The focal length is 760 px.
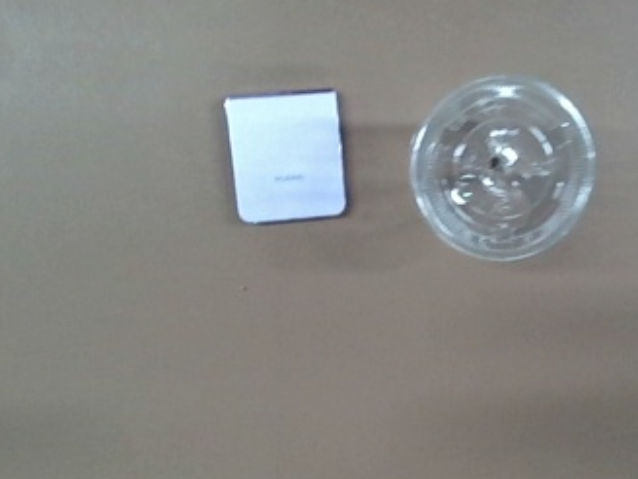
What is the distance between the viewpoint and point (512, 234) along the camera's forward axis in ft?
1.313

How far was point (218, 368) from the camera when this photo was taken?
56.6 cm

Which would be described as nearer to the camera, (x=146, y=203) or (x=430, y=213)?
(x=430, y=213)

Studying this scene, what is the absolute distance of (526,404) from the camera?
0.561 meters

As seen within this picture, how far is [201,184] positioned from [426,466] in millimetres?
271

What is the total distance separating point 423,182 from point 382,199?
14.7cm

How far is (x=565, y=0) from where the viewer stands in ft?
1.709

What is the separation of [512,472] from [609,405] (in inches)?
3.64

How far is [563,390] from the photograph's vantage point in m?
0.558

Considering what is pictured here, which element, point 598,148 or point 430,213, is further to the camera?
point 598,148

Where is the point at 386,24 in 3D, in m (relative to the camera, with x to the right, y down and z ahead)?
(0.048, -0.148, 0.529)

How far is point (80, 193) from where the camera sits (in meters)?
0.552

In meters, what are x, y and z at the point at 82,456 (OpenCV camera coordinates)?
(-0.175, 0.163, 0.578)

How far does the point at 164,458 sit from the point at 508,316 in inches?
11.04

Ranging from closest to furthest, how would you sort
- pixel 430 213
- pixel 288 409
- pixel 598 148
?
pixel 430 213 < pixel 598 148 < pixel 288 409

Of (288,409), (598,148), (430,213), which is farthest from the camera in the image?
(288,409)

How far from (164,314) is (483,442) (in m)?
0.259

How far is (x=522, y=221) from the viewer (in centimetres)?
39.9

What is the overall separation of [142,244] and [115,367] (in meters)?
0.093

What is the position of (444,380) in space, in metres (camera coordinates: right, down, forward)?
(0.095, 0.107, 0.561)

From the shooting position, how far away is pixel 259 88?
0.538 meters

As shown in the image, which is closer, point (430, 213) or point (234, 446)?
point (430, 213)

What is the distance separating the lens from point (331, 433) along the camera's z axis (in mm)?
569
